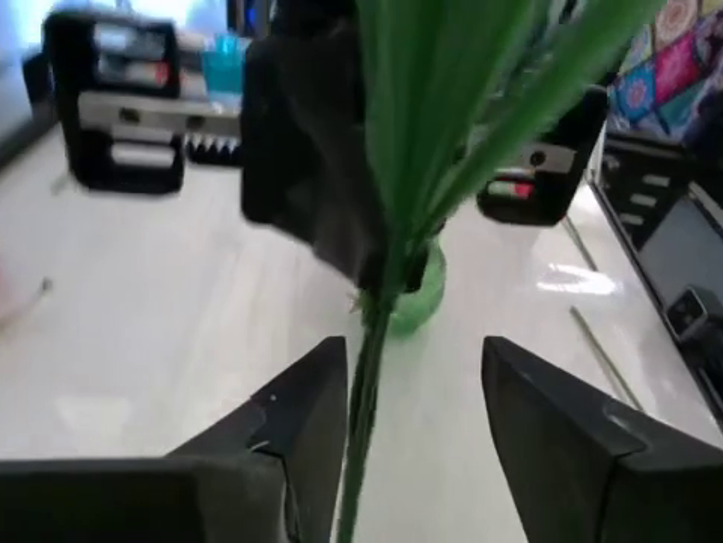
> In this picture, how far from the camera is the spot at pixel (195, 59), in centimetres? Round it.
79
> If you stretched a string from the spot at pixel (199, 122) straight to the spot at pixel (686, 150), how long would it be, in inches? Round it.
37
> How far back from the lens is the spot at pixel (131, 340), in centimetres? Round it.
39
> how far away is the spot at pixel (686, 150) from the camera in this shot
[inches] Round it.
33
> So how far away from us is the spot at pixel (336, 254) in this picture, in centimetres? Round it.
11
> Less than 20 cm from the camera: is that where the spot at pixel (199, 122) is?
Yes.
